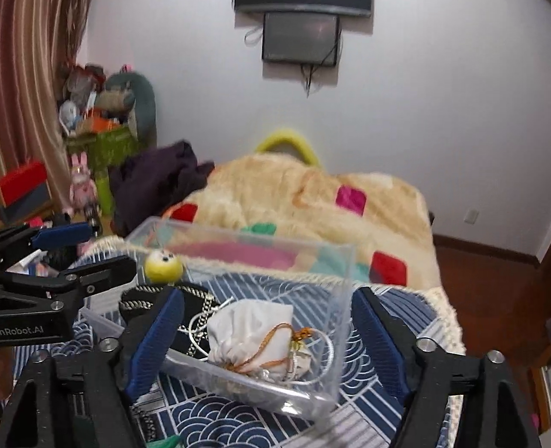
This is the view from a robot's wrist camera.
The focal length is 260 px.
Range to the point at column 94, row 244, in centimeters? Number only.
42
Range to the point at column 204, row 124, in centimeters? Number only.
156
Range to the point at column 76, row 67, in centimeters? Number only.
126
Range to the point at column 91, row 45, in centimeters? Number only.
135
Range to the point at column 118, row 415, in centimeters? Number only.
5
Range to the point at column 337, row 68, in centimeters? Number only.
122
